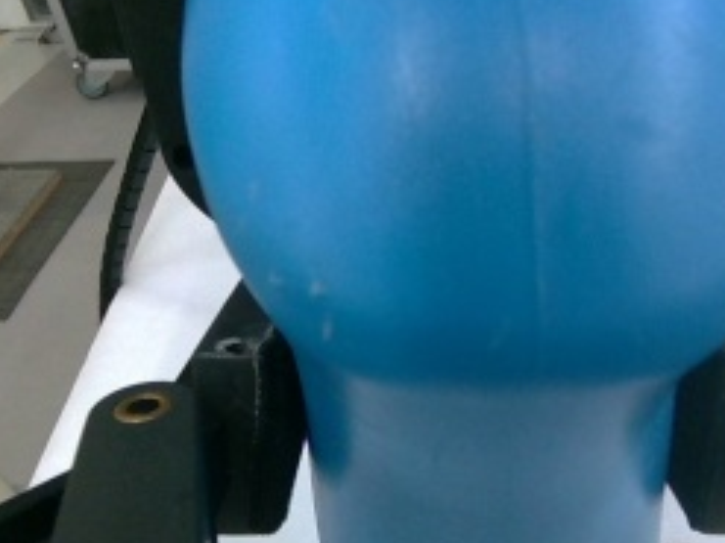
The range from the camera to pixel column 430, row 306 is 2.1 inches.
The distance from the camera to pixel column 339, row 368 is 2.5 inches.
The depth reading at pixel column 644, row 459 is 2.8 inches.
